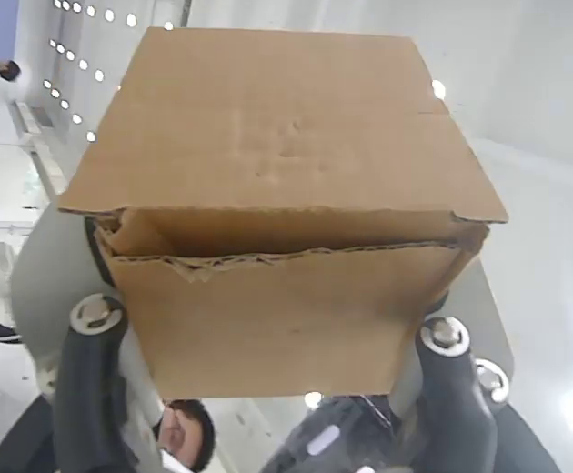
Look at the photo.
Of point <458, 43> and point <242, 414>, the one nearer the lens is point <458, 43>.
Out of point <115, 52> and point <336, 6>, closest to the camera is point <336, 6>.
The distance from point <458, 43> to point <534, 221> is 3.12m.
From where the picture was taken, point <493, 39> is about 6.57m away.
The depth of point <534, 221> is 6.92m.
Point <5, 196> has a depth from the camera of 8.27m.
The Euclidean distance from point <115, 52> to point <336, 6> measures 5.34m.
